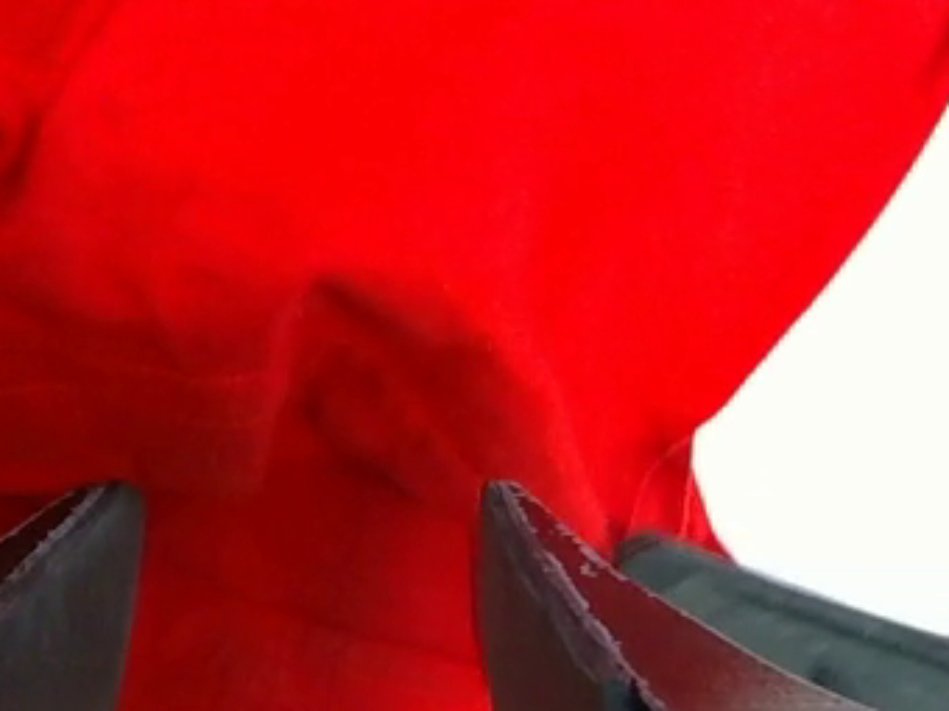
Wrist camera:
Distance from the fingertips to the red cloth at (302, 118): 5 cm.
